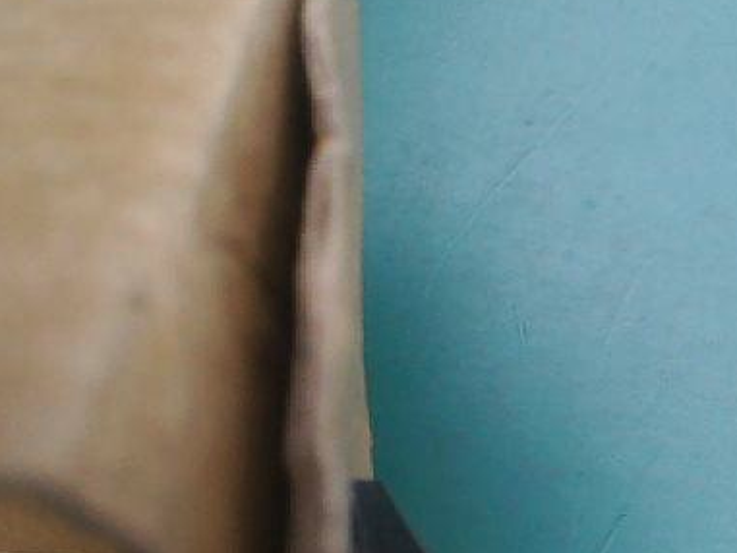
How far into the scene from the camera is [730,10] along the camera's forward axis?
25.9cm

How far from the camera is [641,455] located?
247 mm

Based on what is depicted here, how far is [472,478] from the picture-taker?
25.1 centimetres

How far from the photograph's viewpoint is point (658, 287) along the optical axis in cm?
25.2

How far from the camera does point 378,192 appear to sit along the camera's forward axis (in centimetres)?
26.4

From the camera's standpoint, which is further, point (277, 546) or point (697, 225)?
point (697, 225)

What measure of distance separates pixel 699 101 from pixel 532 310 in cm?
6.9

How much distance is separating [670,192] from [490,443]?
0.080 metres

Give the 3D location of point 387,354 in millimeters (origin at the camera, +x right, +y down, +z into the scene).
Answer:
(5, 21, 258)

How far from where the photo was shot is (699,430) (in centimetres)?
24.6

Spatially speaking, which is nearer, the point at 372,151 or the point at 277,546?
the point at 277,546

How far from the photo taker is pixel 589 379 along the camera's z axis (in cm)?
25.1

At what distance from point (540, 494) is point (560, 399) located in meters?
0.025

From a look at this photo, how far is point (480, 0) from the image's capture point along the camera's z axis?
267 mm

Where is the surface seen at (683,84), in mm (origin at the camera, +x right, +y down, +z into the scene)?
(81, -50, 258)

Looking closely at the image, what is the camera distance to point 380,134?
266 millimetres

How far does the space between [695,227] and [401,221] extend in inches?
2.95

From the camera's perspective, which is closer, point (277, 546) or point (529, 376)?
point (277, 546)

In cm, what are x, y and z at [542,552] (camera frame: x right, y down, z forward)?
(4.4, 7.0, 24.6)

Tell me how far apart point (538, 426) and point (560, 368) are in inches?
0.63
